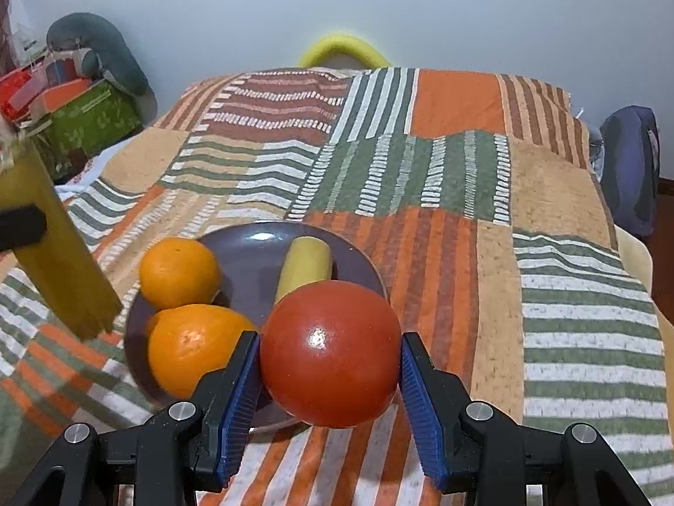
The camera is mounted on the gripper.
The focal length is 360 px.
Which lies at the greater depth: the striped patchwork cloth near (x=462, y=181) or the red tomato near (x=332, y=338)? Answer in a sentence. Between the striped patchwork cloth near (x=462, y=181) and the red tomato near (x=332, y=338), the one lying at greater depth is the striped patchwork cloth.
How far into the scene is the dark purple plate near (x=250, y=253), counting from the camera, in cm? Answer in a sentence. The z-distance from the camera to the dark purple plate near (x=250, y=253) is 30.5 centimeters.
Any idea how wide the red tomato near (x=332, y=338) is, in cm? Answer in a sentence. The red tomato near (x=332, y=338) is roughly 4.3 centimeters across.
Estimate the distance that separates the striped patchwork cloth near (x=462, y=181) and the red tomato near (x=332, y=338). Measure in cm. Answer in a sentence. As the crow flies, the striped patchwork cloth near (x=462, y=181) to the red tomato near (x=332, y=338) is 26.8 centimeters.
